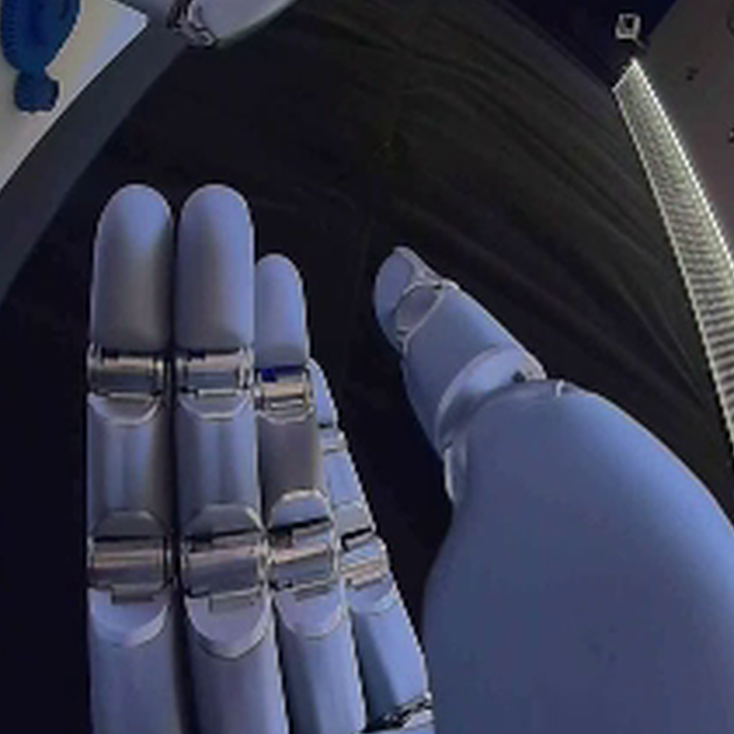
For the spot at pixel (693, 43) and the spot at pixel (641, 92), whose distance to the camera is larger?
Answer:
the spot at pixel (641, 92)
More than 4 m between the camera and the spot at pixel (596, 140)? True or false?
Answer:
false
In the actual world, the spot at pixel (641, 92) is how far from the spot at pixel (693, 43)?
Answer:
0.4 m
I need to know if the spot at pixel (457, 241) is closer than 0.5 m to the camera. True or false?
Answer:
false
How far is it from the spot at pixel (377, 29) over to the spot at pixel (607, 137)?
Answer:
1.4 m
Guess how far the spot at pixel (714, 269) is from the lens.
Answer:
1.7 m
